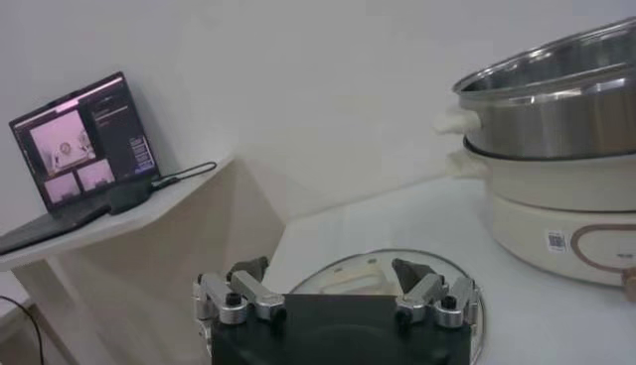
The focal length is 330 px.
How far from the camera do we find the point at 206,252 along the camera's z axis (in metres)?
0.859

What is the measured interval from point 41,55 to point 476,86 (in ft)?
3.038

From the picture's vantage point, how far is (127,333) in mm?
988

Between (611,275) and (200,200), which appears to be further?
(200,200)

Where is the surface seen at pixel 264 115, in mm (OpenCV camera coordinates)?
(-122, -152, 726)

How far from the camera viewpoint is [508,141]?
1.084ft

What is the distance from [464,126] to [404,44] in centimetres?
35.1

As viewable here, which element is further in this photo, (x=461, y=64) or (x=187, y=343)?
(x=187, y=343)

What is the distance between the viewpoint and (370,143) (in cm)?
71.6

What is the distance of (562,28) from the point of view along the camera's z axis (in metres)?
0.598

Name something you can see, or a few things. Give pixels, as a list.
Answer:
- cover [377, 283]

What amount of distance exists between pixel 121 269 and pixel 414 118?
873 millimetres

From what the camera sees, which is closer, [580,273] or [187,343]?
[580,273]

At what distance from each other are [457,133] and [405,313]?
281 millimetres

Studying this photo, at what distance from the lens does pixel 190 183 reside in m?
0.573

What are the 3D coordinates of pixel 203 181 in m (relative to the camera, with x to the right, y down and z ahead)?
(-0.214, -0.005, 0.599)

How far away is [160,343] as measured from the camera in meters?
0.987

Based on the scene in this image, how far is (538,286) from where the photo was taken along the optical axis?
36.0cm
